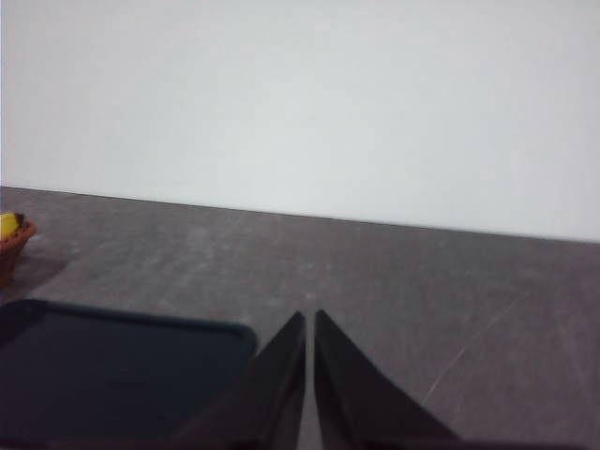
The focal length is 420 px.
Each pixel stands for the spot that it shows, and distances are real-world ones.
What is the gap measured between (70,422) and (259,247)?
343 millimetres

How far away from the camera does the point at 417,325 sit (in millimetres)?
461

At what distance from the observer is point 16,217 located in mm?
488

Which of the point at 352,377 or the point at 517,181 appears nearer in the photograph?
the point at 352,377

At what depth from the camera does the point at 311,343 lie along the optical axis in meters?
0.42

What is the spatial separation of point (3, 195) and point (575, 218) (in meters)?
0.98

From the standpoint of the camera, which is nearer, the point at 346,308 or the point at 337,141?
the point at 346,308

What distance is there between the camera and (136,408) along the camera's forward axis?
1.081 ft

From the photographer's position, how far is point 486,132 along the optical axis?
2.166 ft

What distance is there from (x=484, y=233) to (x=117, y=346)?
1.926ft

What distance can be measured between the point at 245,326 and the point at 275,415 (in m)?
0.37

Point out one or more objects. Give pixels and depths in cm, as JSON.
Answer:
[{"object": "black tray", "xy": [113, 367], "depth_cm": 37.2}]

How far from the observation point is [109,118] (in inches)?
28.70

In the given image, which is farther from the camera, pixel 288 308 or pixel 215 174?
pixel 215 174

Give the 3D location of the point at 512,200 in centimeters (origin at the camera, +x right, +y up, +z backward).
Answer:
(33.5, 3.9, -69.5)

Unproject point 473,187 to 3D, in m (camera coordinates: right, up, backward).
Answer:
(0.273, 0.060, -0.695)

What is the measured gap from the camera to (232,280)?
528 mm

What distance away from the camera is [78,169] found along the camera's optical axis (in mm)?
772
